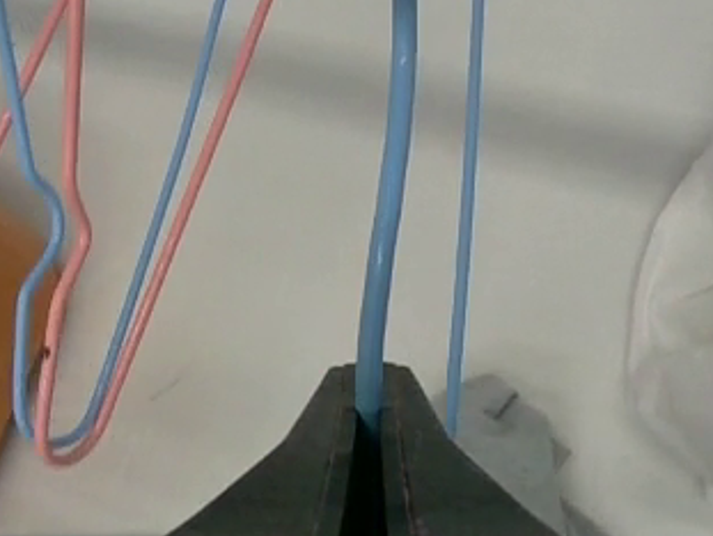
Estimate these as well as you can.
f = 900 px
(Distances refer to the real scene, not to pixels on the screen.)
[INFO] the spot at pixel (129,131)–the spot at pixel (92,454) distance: 0.236 m
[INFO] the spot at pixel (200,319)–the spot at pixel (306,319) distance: 0.074 m
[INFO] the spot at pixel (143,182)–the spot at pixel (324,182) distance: 0.135 m
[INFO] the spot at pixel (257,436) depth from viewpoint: 0.565 m
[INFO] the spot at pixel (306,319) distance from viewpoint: 0.585 m
